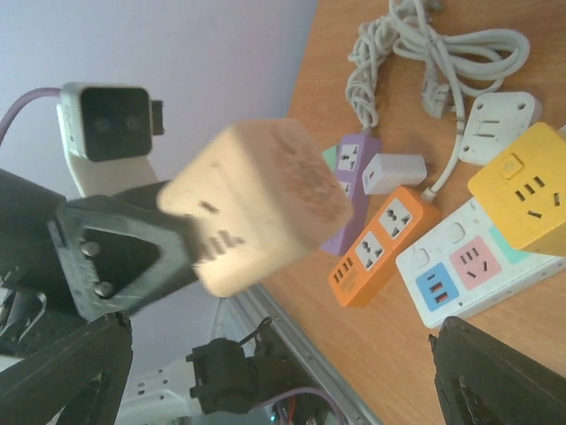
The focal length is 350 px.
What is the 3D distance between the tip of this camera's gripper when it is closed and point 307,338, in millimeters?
449

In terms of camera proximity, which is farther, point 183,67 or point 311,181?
point 183,67

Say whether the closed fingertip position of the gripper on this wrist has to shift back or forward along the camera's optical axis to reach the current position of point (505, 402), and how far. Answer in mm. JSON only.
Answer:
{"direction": "back", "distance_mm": 31}

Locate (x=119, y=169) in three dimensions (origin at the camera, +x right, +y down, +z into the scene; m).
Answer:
(-0.097, -0.024, 0.209)

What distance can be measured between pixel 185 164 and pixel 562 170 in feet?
1.974

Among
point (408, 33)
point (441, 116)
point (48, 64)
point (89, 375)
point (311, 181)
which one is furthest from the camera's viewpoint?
point (48, 64)

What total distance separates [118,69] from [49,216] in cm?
44.4

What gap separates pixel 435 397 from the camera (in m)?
0.329

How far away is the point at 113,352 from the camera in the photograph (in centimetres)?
8.4

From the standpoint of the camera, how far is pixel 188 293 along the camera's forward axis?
77.4 centimetres

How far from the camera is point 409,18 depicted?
1.260ft

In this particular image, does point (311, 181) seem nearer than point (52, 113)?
Yes

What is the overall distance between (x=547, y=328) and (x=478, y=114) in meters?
0.188

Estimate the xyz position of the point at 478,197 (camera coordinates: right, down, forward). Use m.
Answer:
(0.134, -0.008, 0.234)

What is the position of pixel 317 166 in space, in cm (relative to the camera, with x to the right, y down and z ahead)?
(1.6, -1.9, 15.3)

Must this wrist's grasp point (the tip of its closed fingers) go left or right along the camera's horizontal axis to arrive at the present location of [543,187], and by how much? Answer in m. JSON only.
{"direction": "right", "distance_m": 0.153}

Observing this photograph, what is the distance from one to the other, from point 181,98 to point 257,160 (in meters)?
0.581

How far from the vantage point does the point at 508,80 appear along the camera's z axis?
31.7 centimetres

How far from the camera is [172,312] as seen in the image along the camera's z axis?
0.770 metres

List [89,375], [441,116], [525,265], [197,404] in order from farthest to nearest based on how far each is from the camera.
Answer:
1. [197,404]
2. [441,116]
3. [525,265]
4. [89,375]

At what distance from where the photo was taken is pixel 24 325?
0.258m

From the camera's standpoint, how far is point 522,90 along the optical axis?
305 mm

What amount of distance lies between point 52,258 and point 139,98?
0.132m

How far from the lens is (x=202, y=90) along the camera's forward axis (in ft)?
2.161

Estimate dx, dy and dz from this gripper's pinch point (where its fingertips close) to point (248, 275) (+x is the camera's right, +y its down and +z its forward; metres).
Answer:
(-0.013, -0.008, 0.041)

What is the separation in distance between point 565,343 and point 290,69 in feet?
2.094

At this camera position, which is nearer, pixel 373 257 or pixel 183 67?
pixel 373 257
